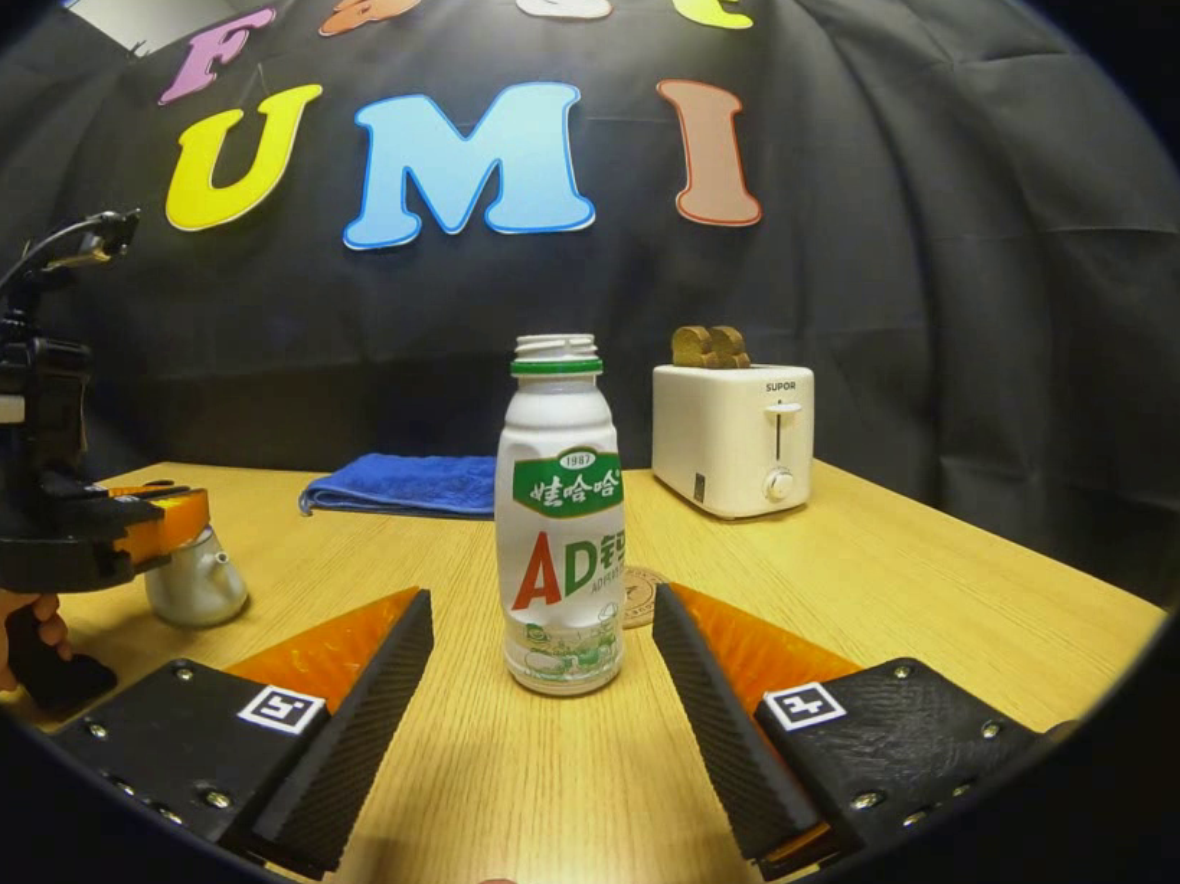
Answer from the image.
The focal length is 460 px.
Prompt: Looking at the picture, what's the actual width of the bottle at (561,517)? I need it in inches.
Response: 2.2 in

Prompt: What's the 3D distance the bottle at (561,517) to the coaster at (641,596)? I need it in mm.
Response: 173 mm

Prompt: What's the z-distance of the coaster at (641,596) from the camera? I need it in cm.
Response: 29.8 cm

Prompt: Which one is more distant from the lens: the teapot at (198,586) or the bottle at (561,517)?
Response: the teapot

